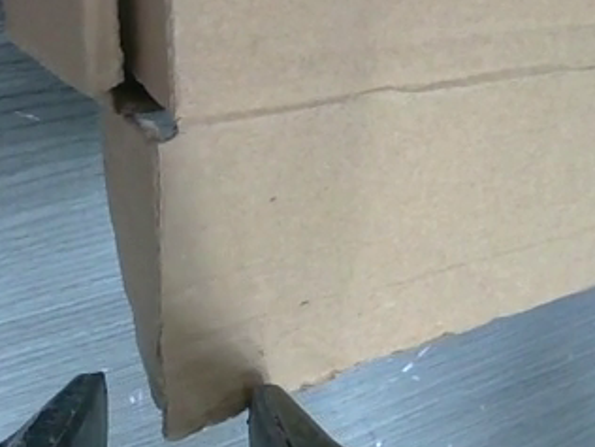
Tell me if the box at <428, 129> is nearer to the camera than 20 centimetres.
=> yes
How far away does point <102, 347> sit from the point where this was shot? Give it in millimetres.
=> 212 millimetres
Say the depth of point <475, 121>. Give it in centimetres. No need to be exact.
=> 15 centimetres
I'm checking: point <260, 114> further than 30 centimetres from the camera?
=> no
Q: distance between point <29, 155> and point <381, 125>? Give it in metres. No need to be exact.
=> 0.09 metres
